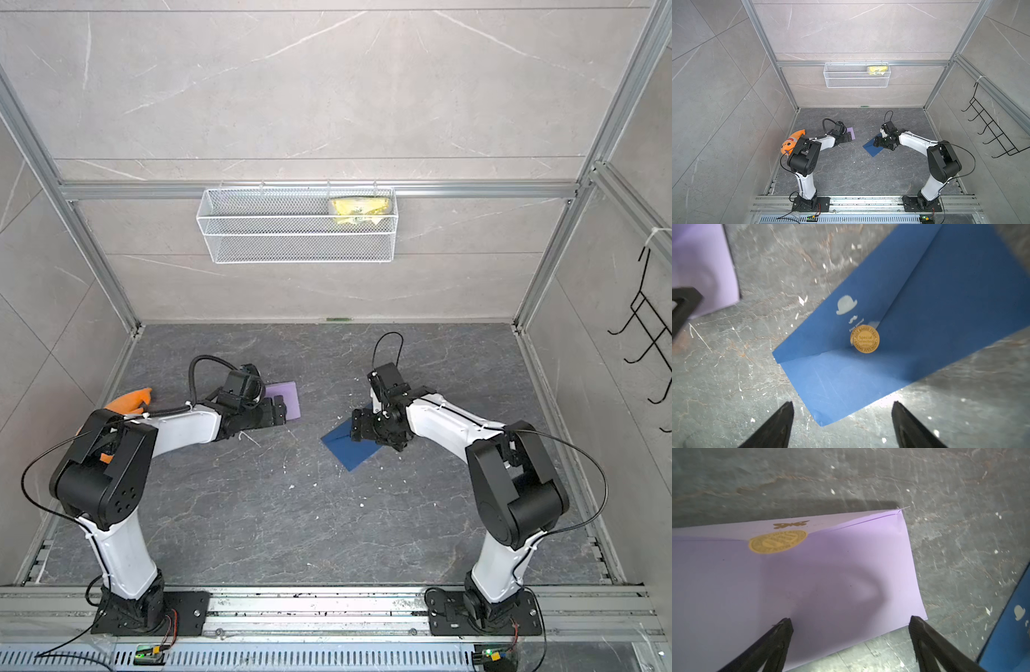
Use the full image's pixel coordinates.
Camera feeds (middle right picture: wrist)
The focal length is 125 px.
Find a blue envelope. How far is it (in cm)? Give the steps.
Location: (924, 321)
Edges: (870, 253), (930, 373)
Span in pixels = sqrt((930 - 870)**2 + (373 - 253)**2) = 134 px
Actual span ~ 10.8 cm
Distance from the camera = focal length * actual span / span in pixels = 125 * 10.8 / 134 = 10.1 cm
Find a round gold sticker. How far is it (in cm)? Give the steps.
Location: (865, 338)
Edges: (855, 328), (876, 349)
Span in pixels = sqrt((876 - 855)**2 + (349 - 328)**2) = 30 px
Actual span ~ 2.7 cm
Distance from the camera = focal length * actual span / span in pixels = 125 * 2.7 / 30 = 11.2 cm
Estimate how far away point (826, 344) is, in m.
0.135
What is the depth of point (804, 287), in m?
0.133
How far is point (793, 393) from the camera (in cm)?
16.4
